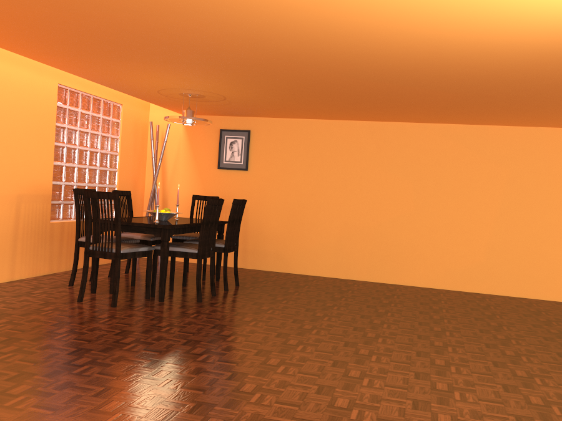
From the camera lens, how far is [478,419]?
227 centimetres

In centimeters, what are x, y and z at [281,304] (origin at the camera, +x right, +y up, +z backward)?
(1, -74, -439)

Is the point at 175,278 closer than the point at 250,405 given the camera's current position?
No

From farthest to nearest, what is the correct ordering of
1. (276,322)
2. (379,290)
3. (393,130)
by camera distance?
(393,130) → (379,290) → (276,322)

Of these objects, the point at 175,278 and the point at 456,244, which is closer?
the point at 175,278

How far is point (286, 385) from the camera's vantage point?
99.0 inches

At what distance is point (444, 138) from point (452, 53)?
108 inches

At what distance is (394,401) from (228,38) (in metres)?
2.08

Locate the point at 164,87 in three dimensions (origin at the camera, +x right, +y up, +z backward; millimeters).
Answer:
(-1001, 1058, -4775)

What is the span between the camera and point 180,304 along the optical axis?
4.11m

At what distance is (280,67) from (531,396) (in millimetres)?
2446

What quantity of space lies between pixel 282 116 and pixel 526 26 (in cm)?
370

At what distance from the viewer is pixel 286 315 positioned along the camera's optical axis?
3988mm

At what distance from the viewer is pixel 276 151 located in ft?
20.3

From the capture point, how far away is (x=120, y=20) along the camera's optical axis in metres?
2.90

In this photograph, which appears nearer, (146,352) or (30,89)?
(146,352)

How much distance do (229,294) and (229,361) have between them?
1.85 meters

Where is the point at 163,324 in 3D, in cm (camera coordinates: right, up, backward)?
(-74, -72, -348)

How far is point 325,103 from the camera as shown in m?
5.01

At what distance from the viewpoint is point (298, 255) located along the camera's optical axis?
612 cm

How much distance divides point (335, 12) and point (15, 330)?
2422mm

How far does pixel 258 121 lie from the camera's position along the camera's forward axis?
6.23m

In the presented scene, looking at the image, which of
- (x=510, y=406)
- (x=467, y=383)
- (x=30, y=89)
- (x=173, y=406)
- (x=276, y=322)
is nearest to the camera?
(x=173, y=406)
